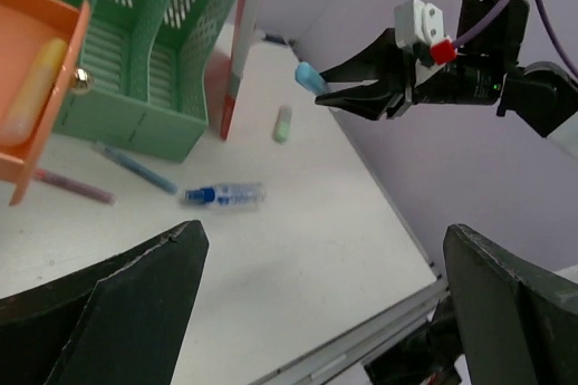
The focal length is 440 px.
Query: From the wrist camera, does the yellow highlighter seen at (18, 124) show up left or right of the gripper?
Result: Left, judging by the image.
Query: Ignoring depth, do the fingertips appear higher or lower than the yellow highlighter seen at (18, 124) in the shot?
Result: In the shot, the fingertips appear lower than the yellow highlighter seen at (18, 124).
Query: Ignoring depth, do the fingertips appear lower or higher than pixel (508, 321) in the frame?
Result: The fingertips are higher in the frame.
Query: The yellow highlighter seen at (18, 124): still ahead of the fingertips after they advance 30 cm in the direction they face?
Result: no
